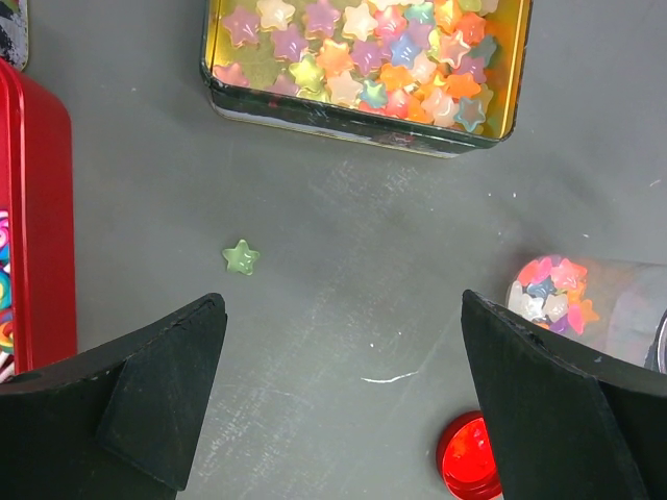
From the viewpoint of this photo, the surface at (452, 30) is 26 cm away.
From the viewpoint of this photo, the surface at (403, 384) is 28 cm away.
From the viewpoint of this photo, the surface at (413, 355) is 28 cm away.
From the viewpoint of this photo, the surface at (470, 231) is 29 cm away.
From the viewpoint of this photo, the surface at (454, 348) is 29 cm away.
